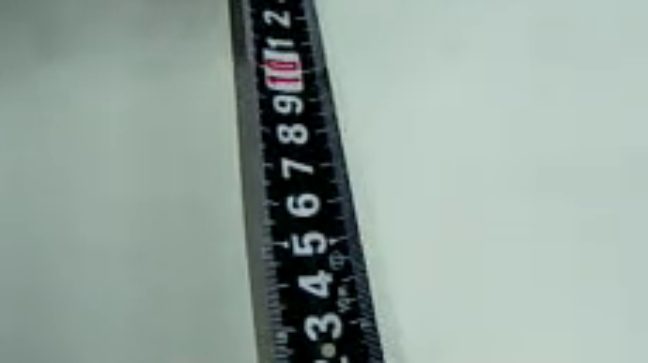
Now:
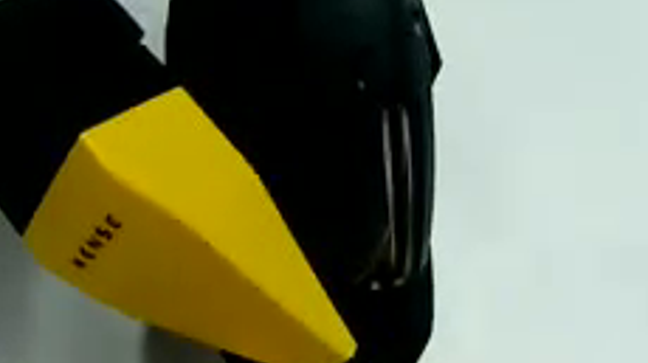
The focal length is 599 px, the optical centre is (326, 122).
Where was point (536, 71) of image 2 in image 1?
out of view
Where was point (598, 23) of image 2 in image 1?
out of view
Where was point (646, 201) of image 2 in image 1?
out of view
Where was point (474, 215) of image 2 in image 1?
out of view
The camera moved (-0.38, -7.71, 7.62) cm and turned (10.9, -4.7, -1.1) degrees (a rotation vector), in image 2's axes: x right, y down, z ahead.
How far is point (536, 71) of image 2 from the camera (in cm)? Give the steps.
Match in image 1: out of view, so can't triangulate
Estimated depth ~ 19.4 cm
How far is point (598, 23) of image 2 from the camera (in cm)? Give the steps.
Match in image 1: out of view, so can't triangulate
Estimated depth ~ 21.0 cm
